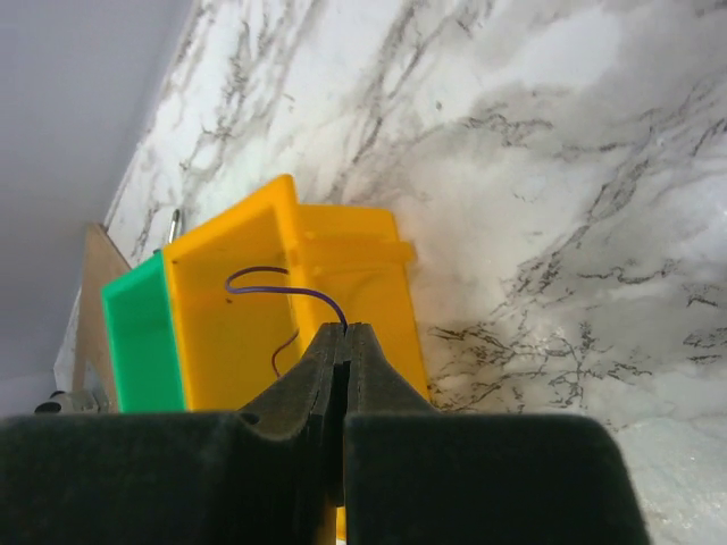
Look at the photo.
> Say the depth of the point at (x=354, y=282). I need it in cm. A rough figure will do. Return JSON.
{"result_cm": 20}
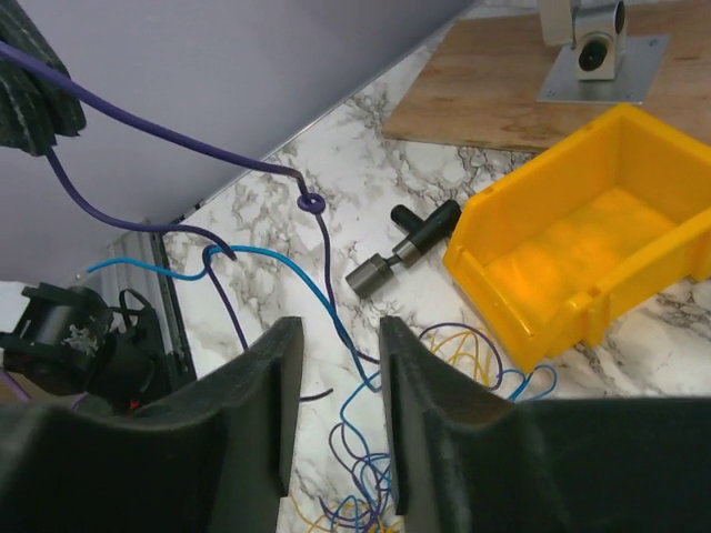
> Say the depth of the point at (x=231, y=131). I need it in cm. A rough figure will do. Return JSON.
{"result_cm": 65}
